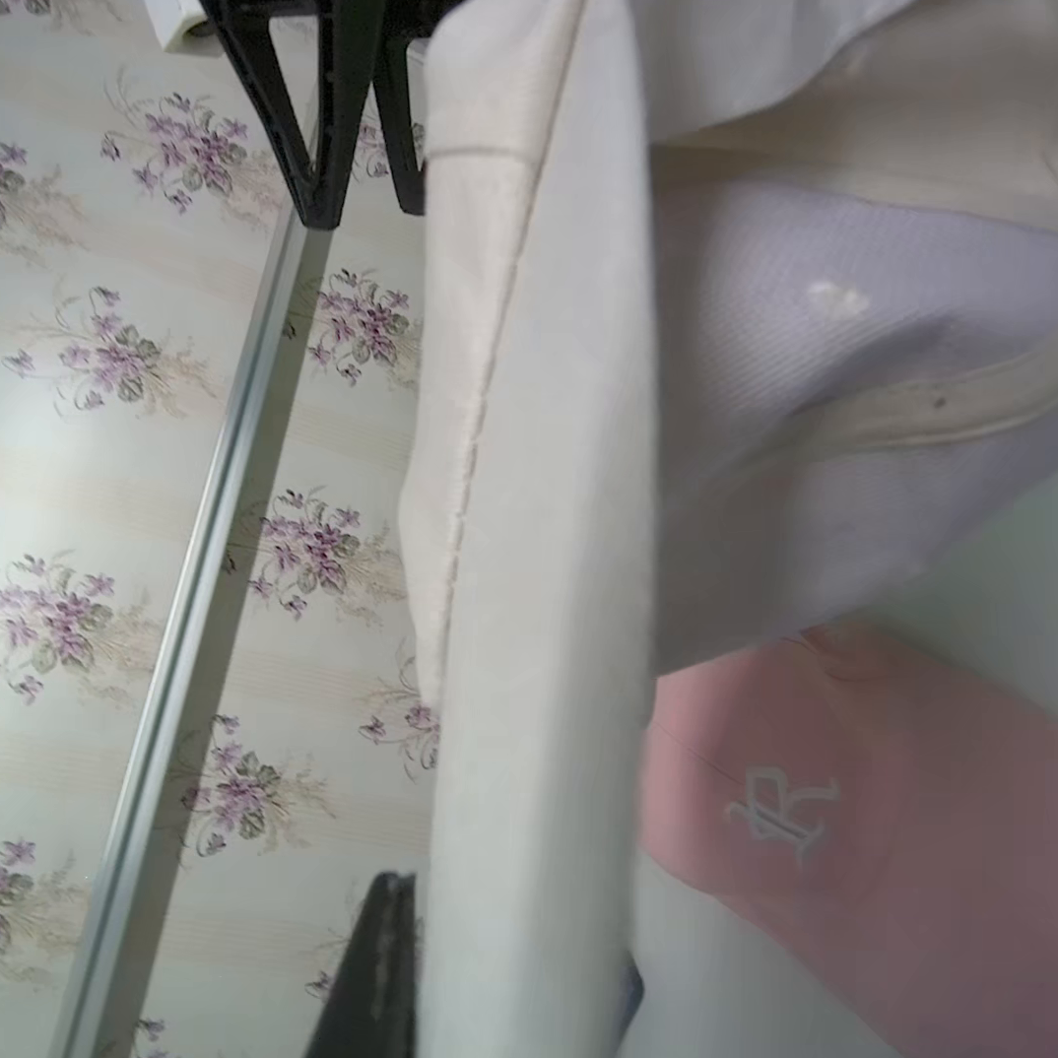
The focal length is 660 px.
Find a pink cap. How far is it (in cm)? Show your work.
Location: (883, 806)
Opposite edges: (802, 961), (1011, 696)
Apparent size = √((1011 − 802)² + (961 − 696)²) = 337 px
Actual size ≈ 16.2 cm
Depth = focal length × actual size ÷ apparent size = 660 × 16.2 ÷ 337 = 31.7 cm
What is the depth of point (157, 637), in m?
0.601
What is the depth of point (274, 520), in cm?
64.7
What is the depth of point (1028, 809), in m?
0.265
